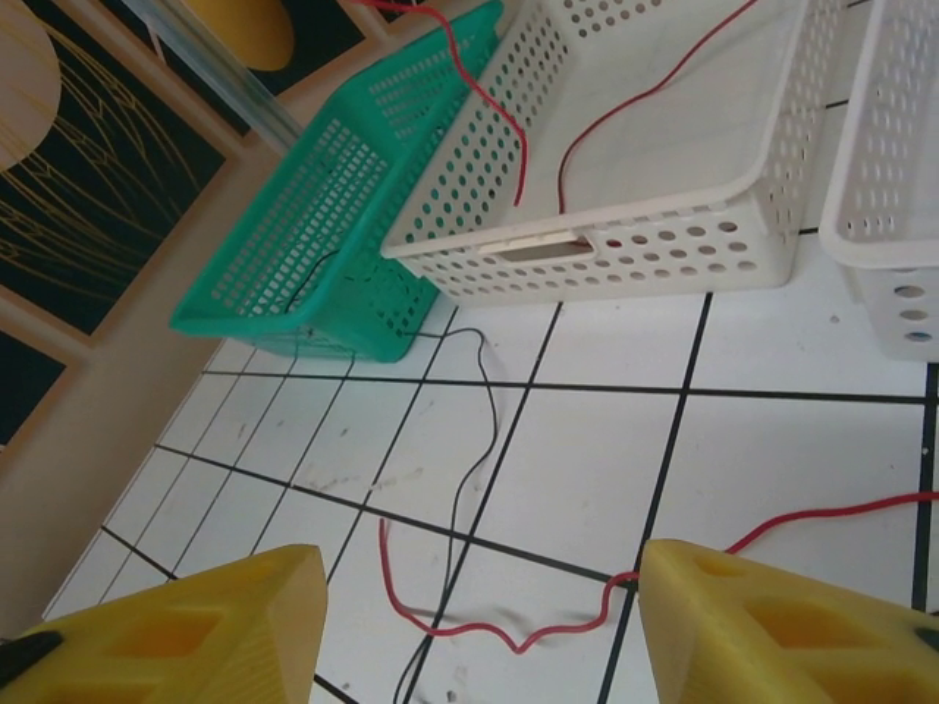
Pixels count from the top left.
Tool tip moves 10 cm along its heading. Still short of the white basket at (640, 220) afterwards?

yes

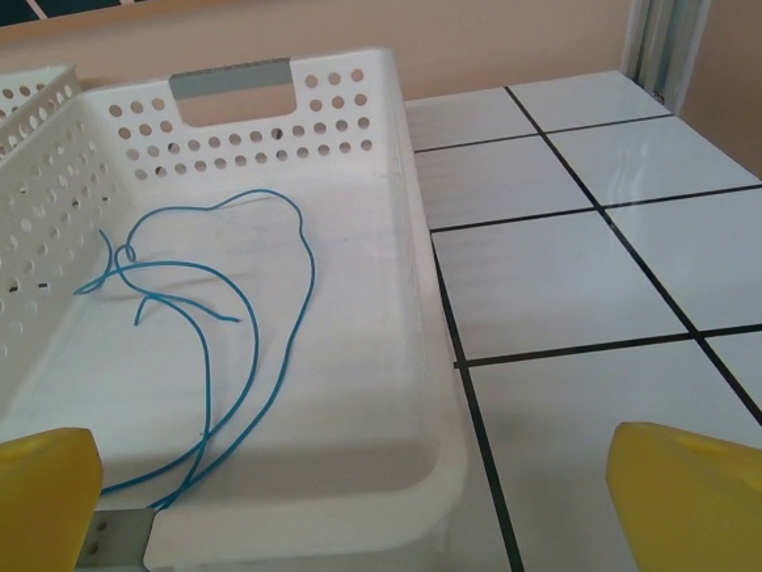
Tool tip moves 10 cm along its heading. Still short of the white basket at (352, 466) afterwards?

no

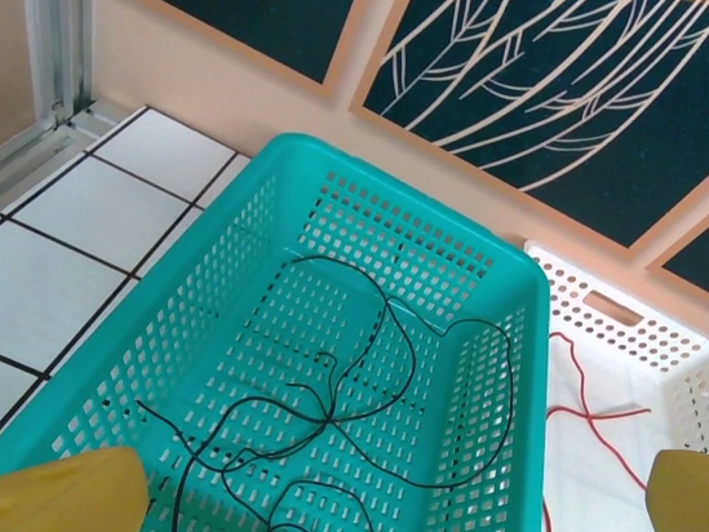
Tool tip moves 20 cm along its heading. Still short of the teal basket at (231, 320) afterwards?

yes

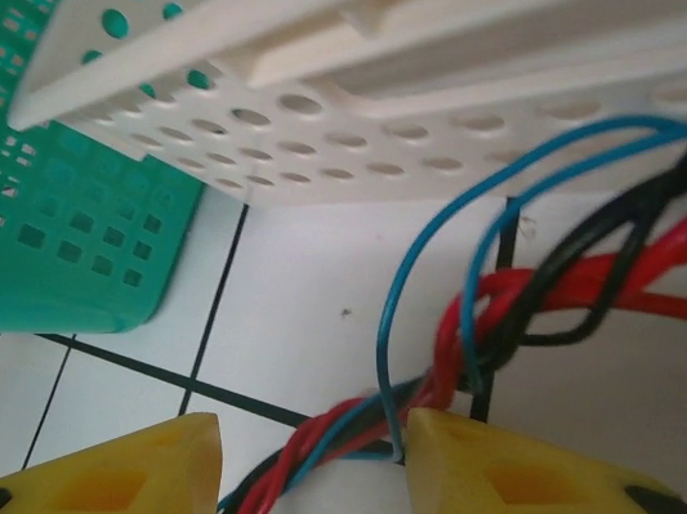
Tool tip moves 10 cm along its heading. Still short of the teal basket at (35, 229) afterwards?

no

